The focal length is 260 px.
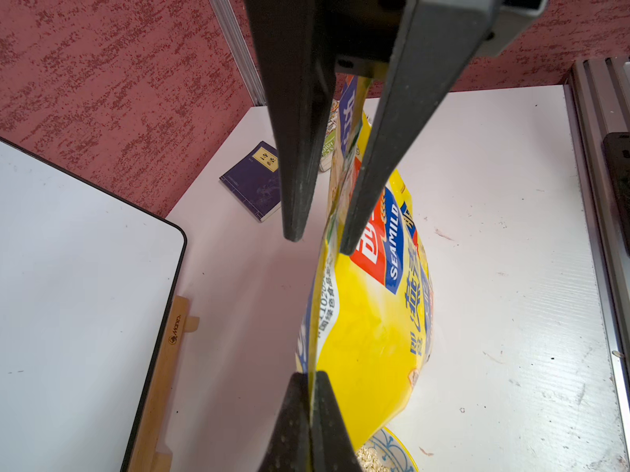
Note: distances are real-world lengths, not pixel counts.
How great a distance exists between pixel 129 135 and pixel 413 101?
23.60 inches

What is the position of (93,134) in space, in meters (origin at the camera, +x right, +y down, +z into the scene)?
(-0.388, -0.167, 0.452)

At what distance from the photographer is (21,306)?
0.257 meters

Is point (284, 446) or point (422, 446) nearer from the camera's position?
point (284, 446)

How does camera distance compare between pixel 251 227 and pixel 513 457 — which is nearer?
pixel 513 457

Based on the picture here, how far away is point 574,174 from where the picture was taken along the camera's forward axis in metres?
0.379

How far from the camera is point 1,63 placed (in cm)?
34.6

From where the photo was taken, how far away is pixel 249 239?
1.549ft

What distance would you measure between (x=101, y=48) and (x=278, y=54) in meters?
0.572

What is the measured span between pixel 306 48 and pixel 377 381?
15.0cm

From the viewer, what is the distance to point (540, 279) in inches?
12.39

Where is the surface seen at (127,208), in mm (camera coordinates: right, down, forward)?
(-277, -38, 384)

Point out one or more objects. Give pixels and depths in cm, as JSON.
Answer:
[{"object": "wooden stand", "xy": [166, 368], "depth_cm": 31.6}]

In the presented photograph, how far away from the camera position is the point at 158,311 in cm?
35.6

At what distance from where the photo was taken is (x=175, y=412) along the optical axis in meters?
0.336

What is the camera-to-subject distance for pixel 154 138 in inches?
21.71

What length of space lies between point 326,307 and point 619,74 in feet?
2.221

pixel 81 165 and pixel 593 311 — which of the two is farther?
pixel 81 165
